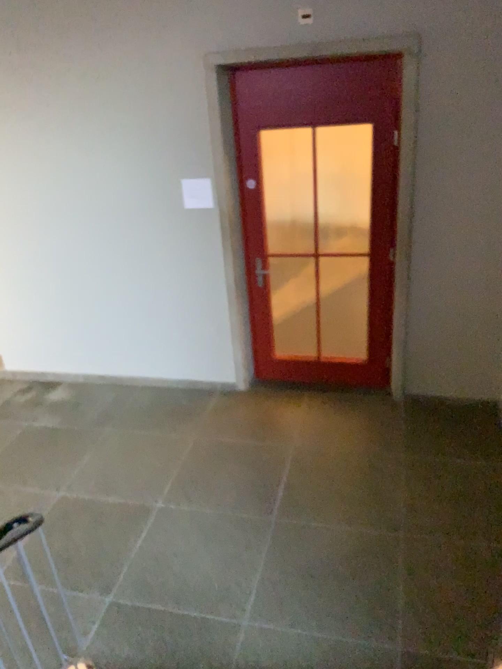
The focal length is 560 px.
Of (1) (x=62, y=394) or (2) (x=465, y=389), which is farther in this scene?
(1) (x=62, y=394)

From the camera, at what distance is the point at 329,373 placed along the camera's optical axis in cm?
448

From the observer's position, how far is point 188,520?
3.37 metres

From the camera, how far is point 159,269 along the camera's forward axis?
4281mm

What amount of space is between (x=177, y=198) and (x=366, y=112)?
139cm

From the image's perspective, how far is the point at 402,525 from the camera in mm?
3199

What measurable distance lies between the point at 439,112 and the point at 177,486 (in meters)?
2.81

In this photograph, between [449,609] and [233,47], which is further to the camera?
[233,47]

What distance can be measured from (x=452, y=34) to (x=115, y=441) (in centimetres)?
341

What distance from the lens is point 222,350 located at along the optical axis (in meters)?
4.47

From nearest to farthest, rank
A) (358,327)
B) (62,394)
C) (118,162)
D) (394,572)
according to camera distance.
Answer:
(394,572)
(118,162)
(358,327)
(62,394)

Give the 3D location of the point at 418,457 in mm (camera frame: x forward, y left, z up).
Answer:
(3713, -1108, -857)

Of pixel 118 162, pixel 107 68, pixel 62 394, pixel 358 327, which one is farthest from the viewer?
pixel 62 394

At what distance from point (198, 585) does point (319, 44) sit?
10.3 ft

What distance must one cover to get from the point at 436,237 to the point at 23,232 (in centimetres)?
309

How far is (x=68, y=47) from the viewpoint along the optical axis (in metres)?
3.70

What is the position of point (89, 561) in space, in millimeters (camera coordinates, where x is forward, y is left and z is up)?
(3113, 888, -1295)

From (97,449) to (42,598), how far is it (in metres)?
1.46

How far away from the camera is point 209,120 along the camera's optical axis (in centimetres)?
372

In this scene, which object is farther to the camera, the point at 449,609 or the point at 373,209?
the point at 373,209

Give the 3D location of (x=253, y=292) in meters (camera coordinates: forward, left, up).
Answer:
(4.33, -0.03, 0.26)

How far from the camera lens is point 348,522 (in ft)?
10.6

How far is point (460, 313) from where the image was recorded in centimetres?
385
